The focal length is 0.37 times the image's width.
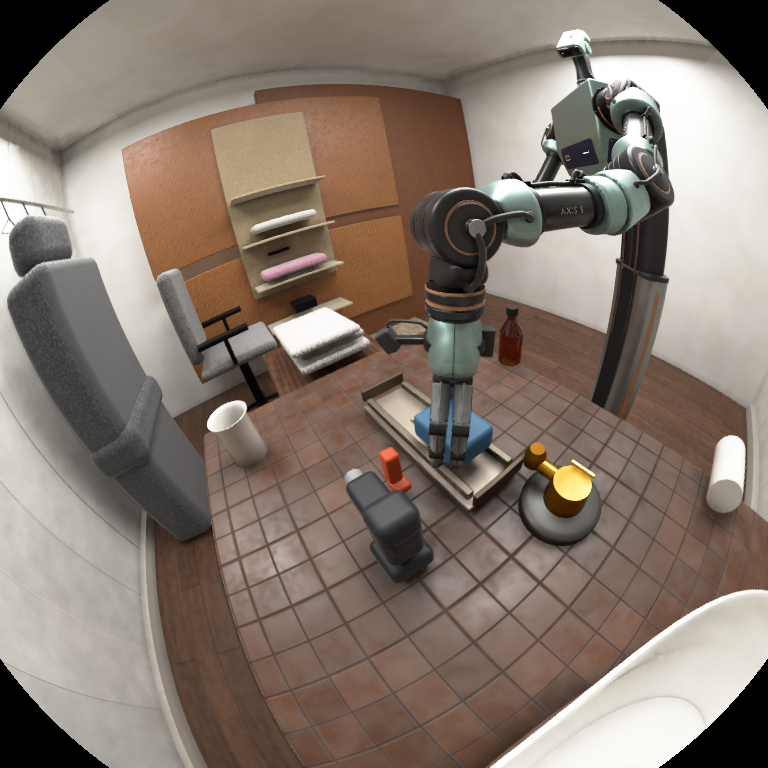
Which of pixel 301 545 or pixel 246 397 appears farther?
pixel 246 397

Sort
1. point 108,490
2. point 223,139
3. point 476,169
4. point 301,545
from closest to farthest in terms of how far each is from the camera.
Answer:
1. point 301,545
2. point 108,490
3. point 223,139
4. point 476,169

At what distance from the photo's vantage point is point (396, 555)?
21.3cm

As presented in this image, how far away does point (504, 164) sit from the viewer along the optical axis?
6.736ft

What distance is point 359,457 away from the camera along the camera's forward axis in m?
0.447

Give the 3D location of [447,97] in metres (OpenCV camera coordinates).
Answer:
(0.656, -2.961, 1.817)

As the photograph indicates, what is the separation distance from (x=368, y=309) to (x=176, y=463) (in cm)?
197.4

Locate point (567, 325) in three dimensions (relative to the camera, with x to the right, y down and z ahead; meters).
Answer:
(1.734, -0.553, 2.266)

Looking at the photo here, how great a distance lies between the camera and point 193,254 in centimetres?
154.2

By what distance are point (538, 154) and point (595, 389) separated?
230.6 centimetres

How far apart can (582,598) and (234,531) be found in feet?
1.562

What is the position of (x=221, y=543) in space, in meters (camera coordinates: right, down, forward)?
(-0.246, 0.241, 0.334)

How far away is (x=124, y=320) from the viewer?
1.564 meters

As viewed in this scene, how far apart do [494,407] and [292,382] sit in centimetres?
73.0

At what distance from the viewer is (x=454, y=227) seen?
0.191m

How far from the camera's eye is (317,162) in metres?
1.679

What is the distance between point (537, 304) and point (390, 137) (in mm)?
2199

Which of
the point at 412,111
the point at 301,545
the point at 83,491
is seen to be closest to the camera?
the point at 301,545

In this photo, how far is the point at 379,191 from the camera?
6.701ft

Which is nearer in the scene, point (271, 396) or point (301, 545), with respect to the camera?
point (301, 545)

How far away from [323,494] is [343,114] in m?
2.610

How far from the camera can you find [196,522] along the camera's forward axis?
3.538 ft
